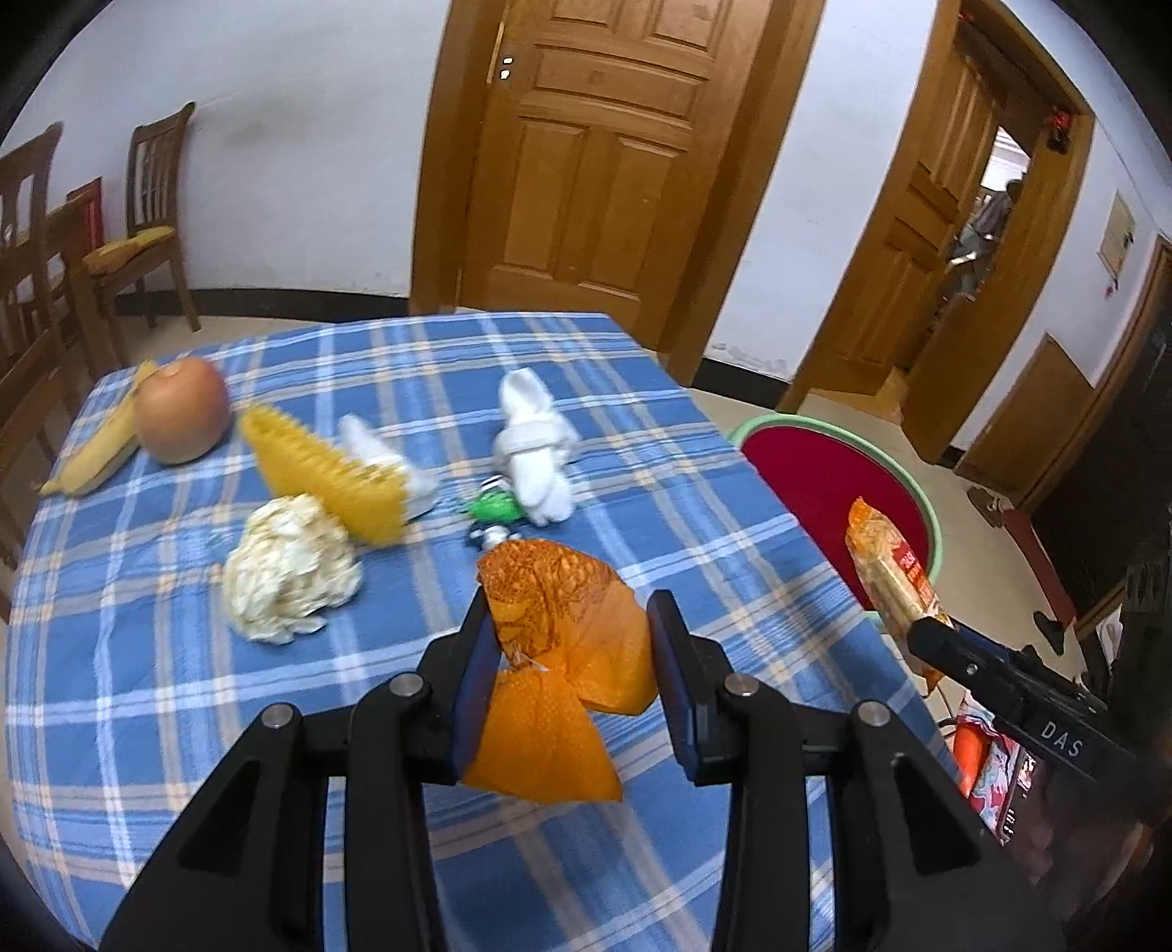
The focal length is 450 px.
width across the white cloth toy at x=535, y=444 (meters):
0.046
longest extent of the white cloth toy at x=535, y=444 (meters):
0.080
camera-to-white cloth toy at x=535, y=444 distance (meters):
0.243
